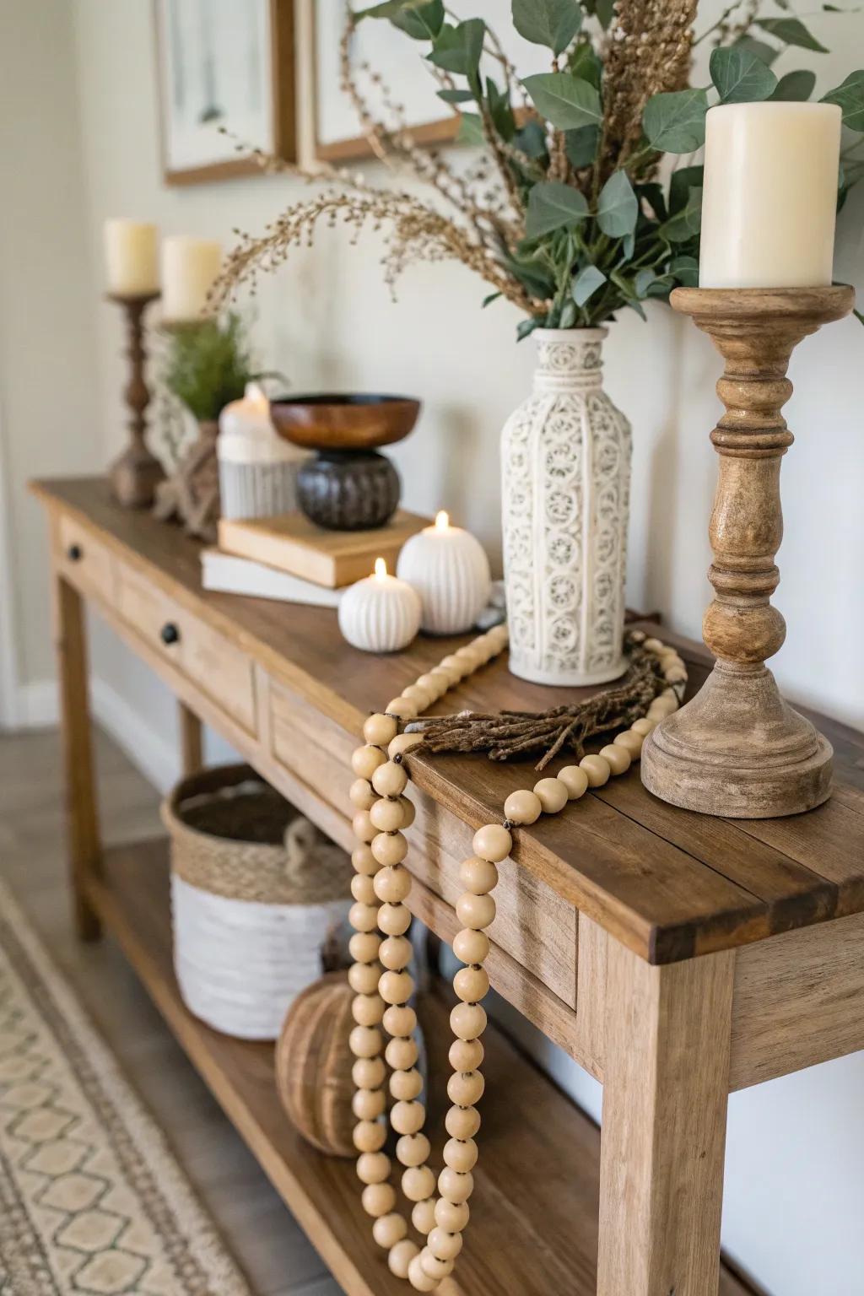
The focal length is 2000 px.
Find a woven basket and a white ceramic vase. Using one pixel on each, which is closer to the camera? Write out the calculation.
Woven basket: at (247, 899), depth ~ 188.7 cm
White ceramic vase: at (566, 517), depth ~ 136.5 cm
Comparison: 136.5 < 188.7
Closer: white ceramic vase
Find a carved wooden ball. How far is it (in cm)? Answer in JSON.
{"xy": [319, 1066], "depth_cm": 168.2}
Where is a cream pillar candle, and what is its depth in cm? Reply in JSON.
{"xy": [769, 195], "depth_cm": 110.3}
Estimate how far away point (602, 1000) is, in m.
1.145
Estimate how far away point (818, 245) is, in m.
1.113
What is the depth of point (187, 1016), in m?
1.976
